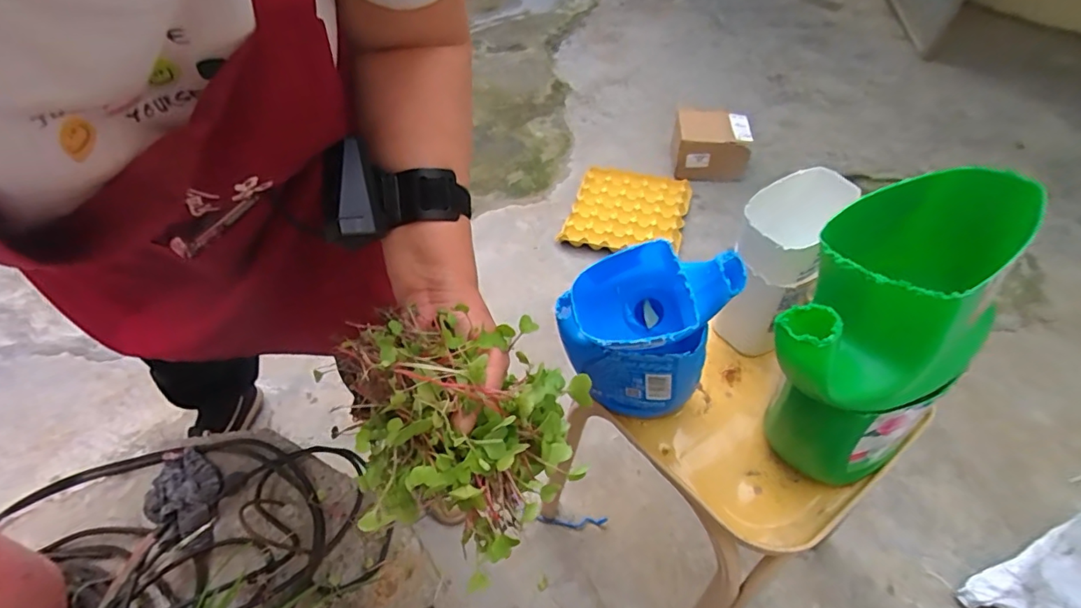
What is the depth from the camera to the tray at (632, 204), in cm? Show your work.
Edge pixels: (571, 206), (684, 225)
Real span across the view ≈ 29.5 cm
Span in pixels = √((684 - 571)² + (225 - 206)²) = 115 px
Focal length ≈ 520 px
Depth = focal length × real span / span in pixels = 520 × 29.5 / 115 = 133.4 cm
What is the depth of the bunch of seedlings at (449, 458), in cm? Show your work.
Edge pixels: (463, 311), (463, 545)
Real span across the view ≈ 14.6 cm
Span in pixels = 545 - 311 = 234 px
Depth = focal length × real span / span in pixels = 520 × 14.6 / 234 = 32.4 cm
